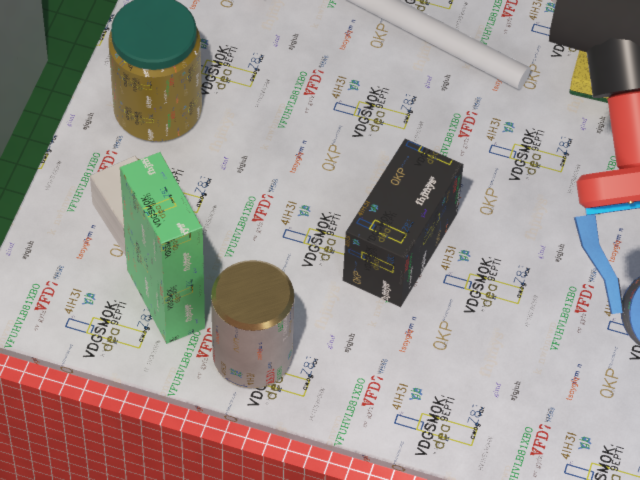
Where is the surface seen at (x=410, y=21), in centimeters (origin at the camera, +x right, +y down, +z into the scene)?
(9.1, -22.0, 245.3)

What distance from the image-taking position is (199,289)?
2.212 meters

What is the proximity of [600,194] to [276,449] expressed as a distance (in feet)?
1.125

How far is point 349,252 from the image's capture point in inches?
88.98

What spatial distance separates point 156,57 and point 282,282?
0.266m

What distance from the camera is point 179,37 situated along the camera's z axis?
2299 mm

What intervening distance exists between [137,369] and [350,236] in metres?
0.232

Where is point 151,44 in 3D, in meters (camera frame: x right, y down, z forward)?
(-0.159, -0.184, 2.293)

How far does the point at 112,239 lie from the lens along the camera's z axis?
2.325 meters

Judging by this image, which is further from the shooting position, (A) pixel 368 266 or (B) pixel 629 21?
(A) pixel 368 266

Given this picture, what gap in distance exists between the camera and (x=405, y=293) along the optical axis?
228.4cm

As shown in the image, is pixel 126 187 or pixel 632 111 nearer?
pixel 632 111

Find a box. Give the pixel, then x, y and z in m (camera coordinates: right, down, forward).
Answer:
(163, 247), at (-0.137, 0.007, 2.127)

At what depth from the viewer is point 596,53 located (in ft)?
6.395

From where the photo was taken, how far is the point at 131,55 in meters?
2.286

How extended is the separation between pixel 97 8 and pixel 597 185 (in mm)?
1753

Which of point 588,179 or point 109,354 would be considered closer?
point 588,179

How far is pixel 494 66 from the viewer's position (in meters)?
2.426
